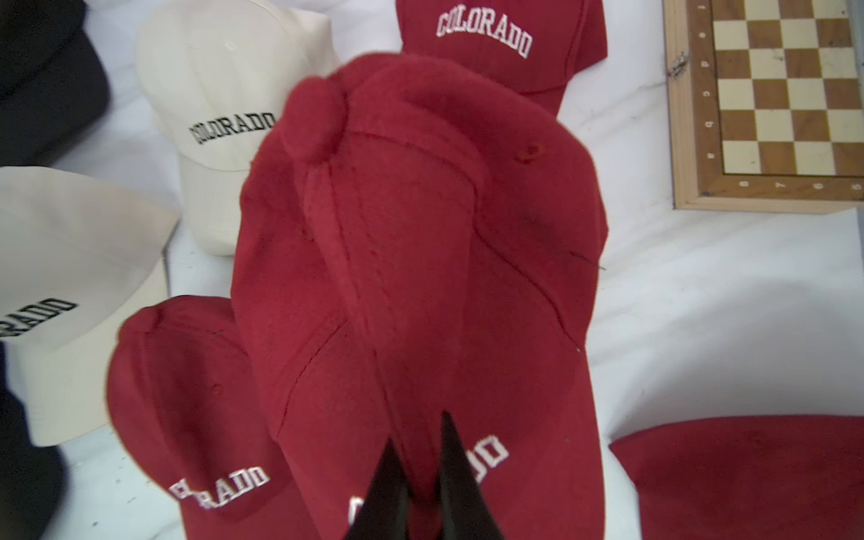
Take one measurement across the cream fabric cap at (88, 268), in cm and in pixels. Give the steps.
Physical size ≈ 22.8 cm
Edge pixels: (88, 177), (88, 431)
Apparent size = 431 - 177 = 254 px
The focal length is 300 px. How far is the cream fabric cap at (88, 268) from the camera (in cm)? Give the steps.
Distance = focal length · physical size / apparent size = 300 · 22.8 / 254 = 26.9 cm
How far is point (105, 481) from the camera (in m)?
0.283
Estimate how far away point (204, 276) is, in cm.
30.2
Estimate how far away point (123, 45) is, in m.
0.352
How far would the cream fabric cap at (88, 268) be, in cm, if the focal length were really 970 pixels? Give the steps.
Distance = focal length · physical size / apparent size = 970 · 22.8 / 254 = 87.1 cm
